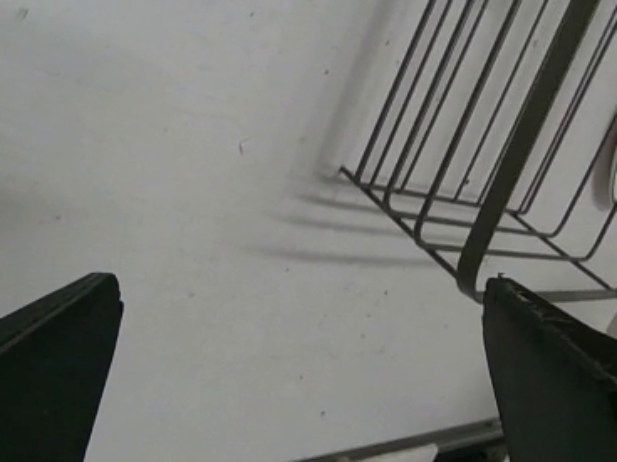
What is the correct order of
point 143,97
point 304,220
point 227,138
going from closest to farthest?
1. point 143,97
2. point 227,138
3. point 304,220

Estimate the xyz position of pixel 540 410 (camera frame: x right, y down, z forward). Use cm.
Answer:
(3.9, 3.0, 10.9)

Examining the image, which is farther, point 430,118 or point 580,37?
point 430,118

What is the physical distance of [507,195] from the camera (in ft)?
0.868

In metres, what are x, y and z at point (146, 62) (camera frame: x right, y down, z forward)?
(-0.065, -0.068, 0.263)

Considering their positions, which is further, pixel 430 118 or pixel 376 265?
pixel 376 265

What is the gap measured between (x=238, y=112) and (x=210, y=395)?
0.175 meters

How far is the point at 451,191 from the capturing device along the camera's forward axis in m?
0.458

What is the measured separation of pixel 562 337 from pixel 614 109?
54.1 centimetres

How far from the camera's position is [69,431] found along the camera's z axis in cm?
12.4

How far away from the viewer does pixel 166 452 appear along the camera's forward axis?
386 mm

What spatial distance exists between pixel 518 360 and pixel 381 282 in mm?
332

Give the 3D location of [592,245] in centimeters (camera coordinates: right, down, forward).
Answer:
(30.3, 1.5, 69.4)

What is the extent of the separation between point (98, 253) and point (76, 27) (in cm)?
9.9

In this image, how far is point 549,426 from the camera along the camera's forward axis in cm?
10.5

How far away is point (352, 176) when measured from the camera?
36.9 cm

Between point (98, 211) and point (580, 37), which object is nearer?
point (580, 37)

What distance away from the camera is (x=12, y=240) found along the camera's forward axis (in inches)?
10.28

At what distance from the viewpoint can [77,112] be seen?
25.5 centimetres

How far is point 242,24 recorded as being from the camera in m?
0.284

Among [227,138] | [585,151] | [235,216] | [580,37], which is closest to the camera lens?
[580,37]

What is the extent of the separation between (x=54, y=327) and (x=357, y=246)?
1.012 feet

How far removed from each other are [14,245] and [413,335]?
0.334 meters
